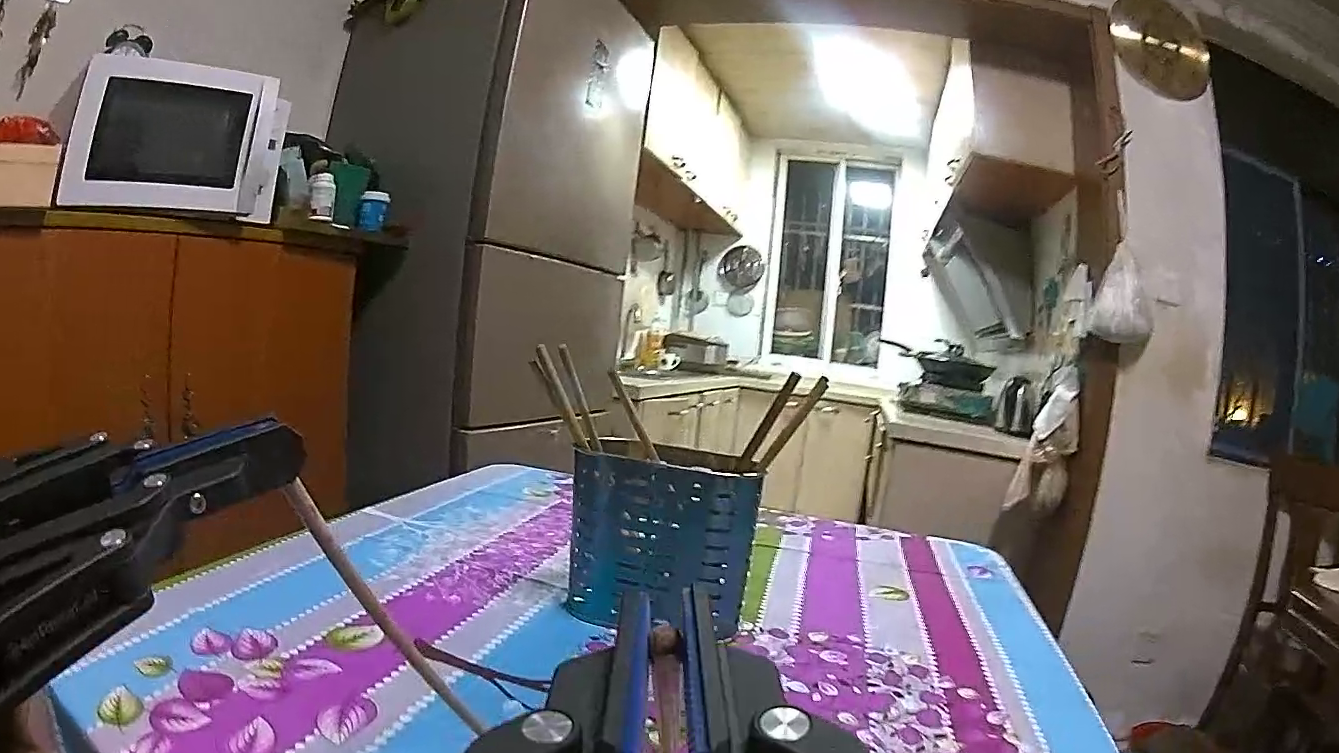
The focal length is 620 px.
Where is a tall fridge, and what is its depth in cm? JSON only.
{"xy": [499, 129], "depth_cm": 98.6}
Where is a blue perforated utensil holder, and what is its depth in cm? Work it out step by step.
Position in the image: (665, 526)
Opposite edges: (572, 528), (751, 549)
Apparent size = √((751 − 572)² + (549 − 528)²) = 180 px
Physical size ≈ 14.0 cm
Distance = focal length × physical size ÷ apparent size = 620 × 14.0 ÷ 180 = 48.2 cm
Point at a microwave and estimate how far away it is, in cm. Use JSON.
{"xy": [221, 143], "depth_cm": 66.3}
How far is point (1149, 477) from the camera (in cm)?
124.9
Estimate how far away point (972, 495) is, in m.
1.673
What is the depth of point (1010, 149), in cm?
148.6
